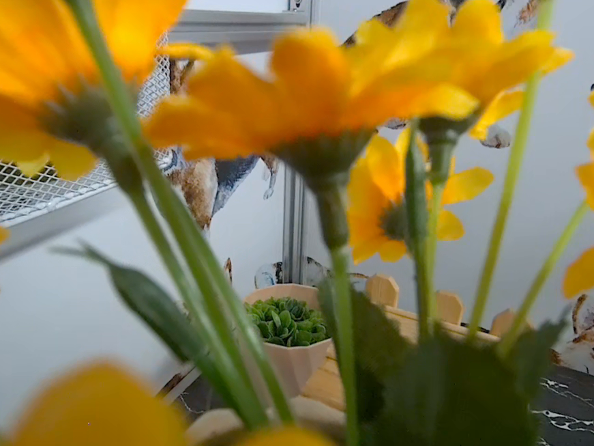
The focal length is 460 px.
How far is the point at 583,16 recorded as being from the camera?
604 millimetres

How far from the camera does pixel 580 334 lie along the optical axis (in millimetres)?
701

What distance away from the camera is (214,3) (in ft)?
1.90

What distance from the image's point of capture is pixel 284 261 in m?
0.89
